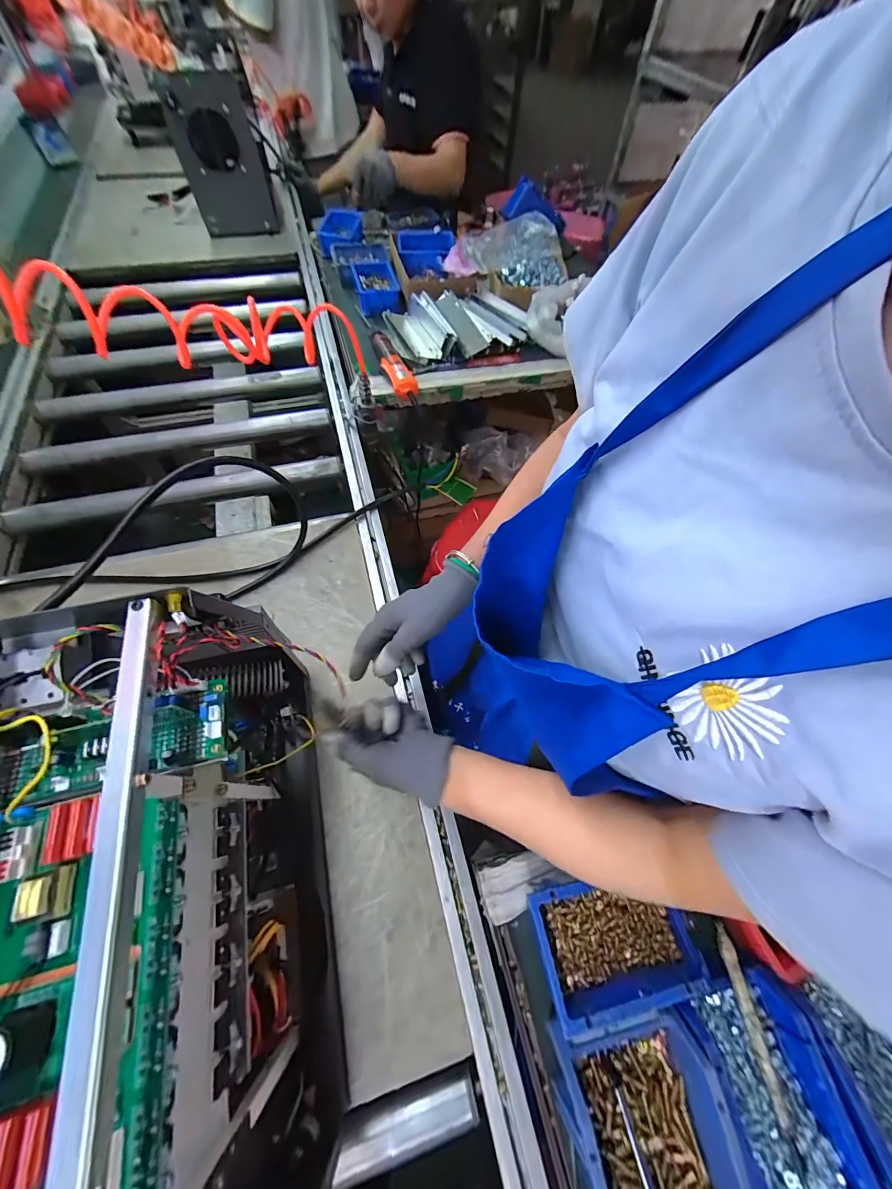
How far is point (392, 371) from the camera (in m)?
0.81
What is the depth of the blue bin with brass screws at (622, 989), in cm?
39.5
